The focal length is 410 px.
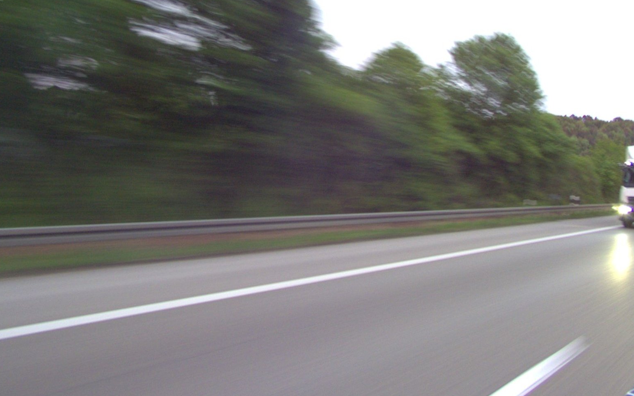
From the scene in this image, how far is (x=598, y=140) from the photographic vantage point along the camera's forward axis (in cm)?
4952

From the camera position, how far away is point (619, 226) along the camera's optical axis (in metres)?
18.2

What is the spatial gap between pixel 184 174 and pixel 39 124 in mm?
4053

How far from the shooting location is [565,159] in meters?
35.0

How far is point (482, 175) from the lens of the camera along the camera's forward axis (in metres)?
27.0

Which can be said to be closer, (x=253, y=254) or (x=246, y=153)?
(x=253, y=254)

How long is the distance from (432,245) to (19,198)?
1181 cm

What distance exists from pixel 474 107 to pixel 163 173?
22.5 m

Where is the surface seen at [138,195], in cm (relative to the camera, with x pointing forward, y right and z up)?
(1231, -540, 9)

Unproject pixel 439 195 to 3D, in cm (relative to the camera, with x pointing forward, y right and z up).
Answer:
(2194, 657, 11)

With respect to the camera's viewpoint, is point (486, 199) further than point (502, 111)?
No

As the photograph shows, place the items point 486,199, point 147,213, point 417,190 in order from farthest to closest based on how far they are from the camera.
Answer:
1. point 486,199
2. point 417,190
3. point 147,213

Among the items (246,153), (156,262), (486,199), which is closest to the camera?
(156,262)

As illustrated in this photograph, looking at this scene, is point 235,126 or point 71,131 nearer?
point 71,131

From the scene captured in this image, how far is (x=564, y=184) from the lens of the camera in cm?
3555

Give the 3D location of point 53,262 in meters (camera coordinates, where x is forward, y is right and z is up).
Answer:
(9.06, -5.88, -1.37)

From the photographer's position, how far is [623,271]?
7796mm

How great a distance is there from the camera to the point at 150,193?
488 inches

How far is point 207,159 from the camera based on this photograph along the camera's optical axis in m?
13.7

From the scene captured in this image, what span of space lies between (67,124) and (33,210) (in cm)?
431

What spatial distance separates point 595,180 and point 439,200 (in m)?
29.8

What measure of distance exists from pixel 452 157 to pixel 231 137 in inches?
535

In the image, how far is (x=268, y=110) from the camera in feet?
49.5
